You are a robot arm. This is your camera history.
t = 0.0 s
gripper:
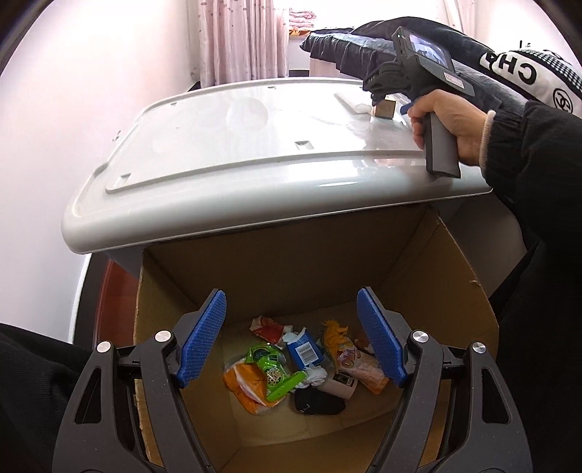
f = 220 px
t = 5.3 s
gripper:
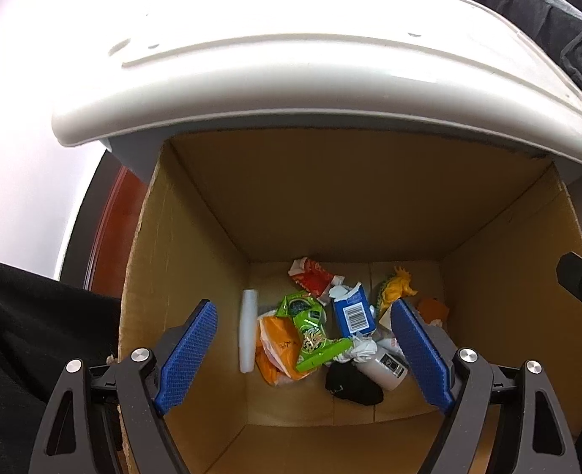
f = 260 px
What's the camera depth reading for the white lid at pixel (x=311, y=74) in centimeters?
11.5 centimetres.

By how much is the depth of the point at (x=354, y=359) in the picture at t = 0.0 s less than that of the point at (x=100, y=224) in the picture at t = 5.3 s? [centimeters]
12.3 centimetres.

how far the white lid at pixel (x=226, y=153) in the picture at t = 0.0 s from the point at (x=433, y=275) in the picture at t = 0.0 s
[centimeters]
31.2 centimetres.

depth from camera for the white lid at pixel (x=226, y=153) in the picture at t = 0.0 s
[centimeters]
23.5 centimetres.

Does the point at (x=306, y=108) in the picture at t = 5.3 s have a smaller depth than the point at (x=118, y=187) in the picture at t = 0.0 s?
Yes.

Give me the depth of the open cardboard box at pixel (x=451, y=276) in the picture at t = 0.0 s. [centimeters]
22.7 centimetres.

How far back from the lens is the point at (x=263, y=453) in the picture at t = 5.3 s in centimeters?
23.1 centimetres.

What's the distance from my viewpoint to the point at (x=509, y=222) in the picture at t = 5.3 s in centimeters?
22.8 centimetres.

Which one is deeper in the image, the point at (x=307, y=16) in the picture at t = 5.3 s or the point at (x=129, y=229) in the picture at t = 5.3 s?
The point at (x=129, y=229) in the picture at t = 5.3 s.

